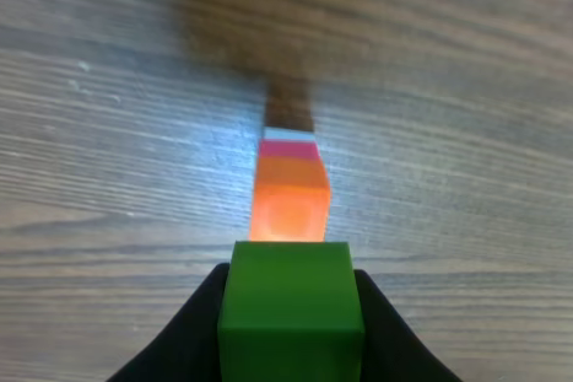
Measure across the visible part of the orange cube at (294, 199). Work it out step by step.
Physical span ≈ 2.7 cm
Opposite edges: (254, 197), (329, 202)
Span in pixels = √((329 - 254)² + (202 - 197)²) = 75 px
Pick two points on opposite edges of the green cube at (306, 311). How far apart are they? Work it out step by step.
Physical span ≈ 2.8 cm
Opposite edges: (221, 311), (360, 311)
Span in pixels = 360 - 221 = 139 px
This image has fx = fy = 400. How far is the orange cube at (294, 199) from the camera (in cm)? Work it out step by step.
Depth = focal length × physical span / span in pixels = 400 × 2.7 / 75 = 14.4 cm
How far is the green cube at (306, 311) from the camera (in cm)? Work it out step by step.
Depth = focal length × physical span / span in pixels = 400 × 2.8 / 139 = 8.1 cm
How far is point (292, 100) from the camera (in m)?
0.199
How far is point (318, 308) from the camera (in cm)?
8.1
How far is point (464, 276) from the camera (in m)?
0.245
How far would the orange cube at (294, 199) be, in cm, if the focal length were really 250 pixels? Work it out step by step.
Depth = focal length × physical span / span in pixels = 250 × 2.7 / 75 = 9.0 cm
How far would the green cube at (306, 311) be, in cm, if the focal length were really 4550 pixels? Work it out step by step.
Depth = focal length × physical span / span in pixels = 4550 × 2.8 / 139 = 91.7 cm
